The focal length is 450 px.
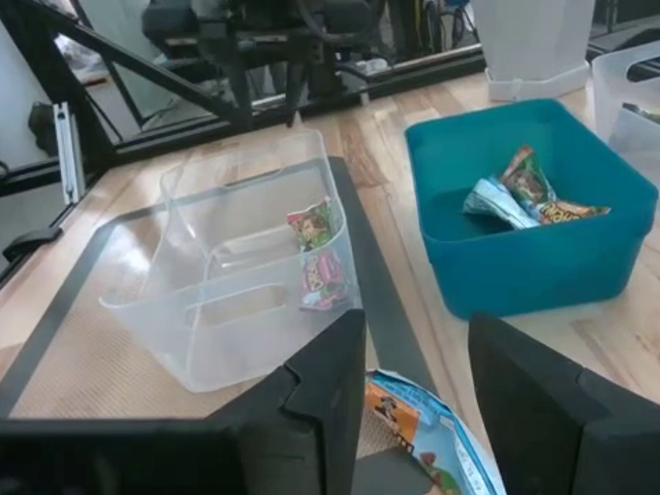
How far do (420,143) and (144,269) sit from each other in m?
0.283

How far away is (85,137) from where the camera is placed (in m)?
0.724

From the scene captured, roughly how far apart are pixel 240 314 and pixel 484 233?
0.633 feet

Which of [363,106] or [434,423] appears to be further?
[363,106]

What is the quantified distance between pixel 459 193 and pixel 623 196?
156 mm

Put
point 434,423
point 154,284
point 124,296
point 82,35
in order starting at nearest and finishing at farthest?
point 434,423 → point 154,284 → point 124,296 → point 82,35

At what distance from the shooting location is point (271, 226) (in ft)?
1.470

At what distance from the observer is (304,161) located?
0.540 m

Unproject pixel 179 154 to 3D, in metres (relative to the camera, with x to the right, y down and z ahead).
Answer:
(-0.232, -0.145, 0.730)

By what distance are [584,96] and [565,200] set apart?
0.254 metres

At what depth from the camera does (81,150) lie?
0.728 meters

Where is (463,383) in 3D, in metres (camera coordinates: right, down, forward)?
(0.073, 0.074, 0.239)

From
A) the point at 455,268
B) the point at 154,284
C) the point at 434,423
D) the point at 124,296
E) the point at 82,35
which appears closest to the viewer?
the point at 434,423

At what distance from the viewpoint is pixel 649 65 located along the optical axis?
384 millimetres

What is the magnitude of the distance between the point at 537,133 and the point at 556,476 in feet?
1.174

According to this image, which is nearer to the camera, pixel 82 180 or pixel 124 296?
pixel 124 296

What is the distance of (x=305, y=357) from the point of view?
0.080m

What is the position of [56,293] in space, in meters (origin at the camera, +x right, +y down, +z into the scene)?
(-0.257, 0.043, 0.453)

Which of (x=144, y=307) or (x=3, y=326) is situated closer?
(x=144, y=307)

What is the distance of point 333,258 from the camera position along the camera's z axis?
239 millimetres

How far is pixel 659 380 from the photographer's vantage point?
20.6 cm

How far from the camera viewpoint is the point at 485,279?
9.71 inches

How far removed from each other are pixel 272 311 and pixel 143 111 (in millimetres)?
3268
